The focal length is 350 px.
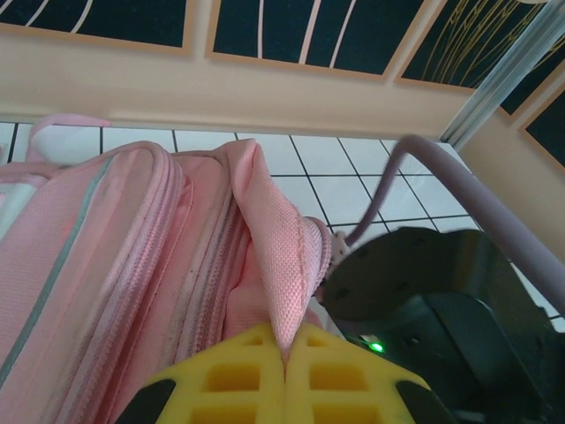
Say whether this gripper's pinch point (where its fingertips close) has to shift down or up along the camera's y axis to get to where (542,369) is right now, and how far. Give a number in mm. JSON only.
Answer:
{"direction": "down", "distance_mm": 22}

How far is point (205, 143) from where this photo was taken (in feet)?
1.776

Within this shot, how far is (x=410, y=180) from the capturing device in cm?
64.3

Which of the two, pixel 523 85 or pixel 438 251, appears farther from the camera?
pixel 523 85

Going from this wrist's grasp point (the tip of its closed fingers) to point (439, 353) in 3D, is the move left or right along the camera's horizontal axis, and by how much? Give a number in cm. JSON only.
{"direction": "right", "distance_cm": 5.6}

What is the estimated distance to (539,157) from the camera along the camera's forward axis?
2.167 ft

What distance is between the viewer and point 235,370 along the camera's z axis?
0.072m

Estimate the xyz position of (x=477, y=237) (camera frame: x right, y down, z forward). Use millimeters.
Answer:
(73, 9, 129)

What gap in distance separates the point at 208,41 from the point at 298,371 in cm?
51.3

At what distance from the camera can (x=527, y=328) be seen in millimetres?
127

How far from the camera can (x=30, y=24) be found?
0.411 m

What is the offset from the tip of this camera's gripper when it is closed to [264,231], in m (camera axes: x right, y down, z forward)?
(-0.006, -0.029, 0.004)

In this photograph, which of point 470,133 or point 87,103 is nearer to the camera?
point 87,103

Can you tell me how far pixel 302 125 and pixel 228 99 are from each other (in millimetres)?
160

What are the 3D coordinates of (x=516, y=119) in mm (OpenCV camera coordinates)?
(475, -190, 698)

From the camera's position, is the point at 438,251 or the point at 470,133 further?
the point at 470,133

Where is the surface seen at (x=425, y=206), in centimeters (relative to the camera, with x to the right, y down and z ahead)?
(25.2, -1.4, 61.0)

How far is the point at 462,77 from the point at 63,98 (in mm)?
707

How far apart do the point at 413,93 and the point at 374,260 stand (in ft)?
2.063

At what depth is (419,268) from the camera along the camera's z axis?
13.2 cm

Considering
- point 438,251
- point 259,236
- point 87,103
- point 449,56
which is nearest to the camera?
point 259,236

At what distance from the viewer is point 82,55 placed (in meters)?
0.454

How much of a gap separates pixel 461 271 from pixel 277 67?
50.7 cm

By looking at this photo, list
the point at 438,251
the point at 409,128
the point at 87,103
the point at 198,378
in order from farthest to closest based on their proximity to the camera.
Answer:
the point at 409,128 > the point at 87,103 > the point at 438,251 > the point at 198,378

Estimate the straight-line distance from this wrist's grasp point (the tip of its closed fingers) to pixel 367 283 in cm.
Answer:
6.2

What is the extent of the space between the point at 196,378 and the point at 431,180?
2.224 feet

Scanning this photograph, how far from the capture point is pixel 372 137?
717mm
